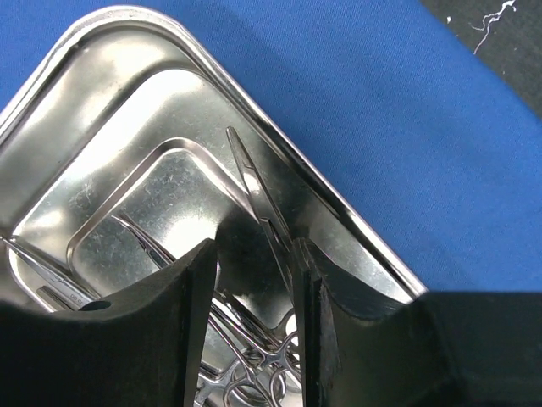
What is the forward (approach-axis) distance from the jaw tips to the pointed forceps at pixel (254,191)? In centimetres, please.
The pointed forceps at pixel (254,191) lies ahead of the gripper tips, along the gripper axis, by 2.2 centimetres.
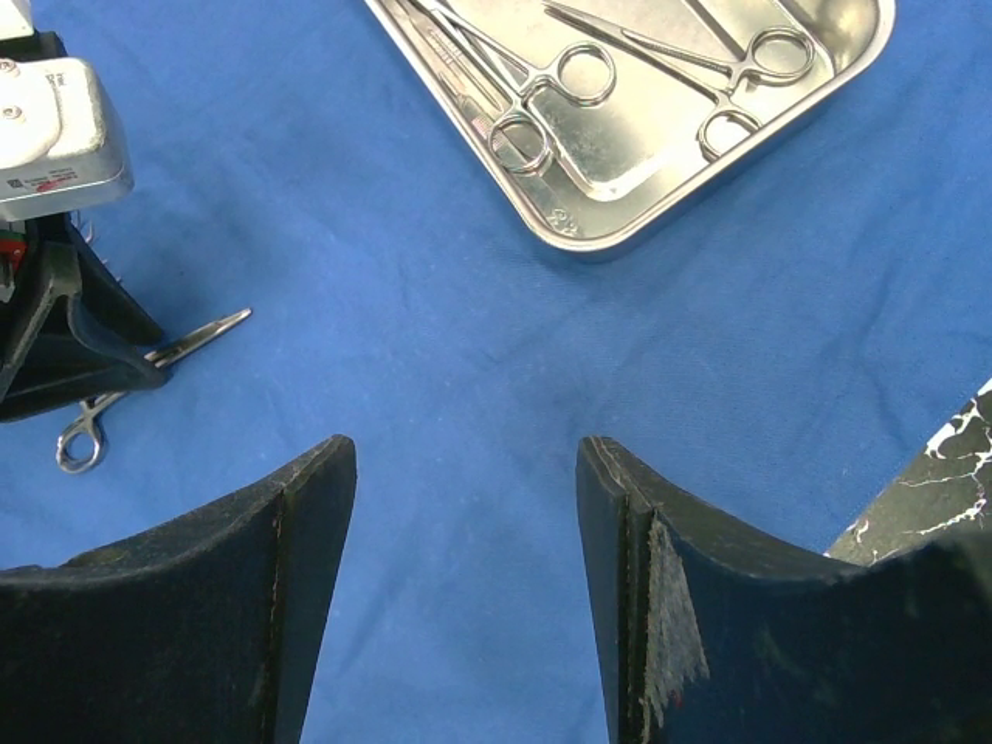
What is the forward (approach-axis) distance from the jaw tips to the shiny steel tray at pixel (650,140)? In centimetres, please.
The shiny steel tray at pixel (650,140) lies ahead of the gripper tips, along the gripper axis, by 18.1 centimetres.
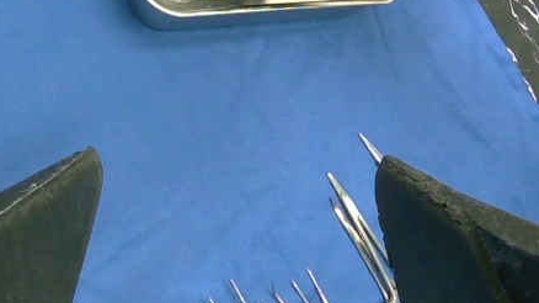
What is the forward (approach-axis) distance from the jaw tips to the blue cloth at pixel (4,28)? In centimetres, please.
The blue cloth at pixel (4,28) lies ahead of the gripper tips, along the gripper axis, by 15.0 centimetres.
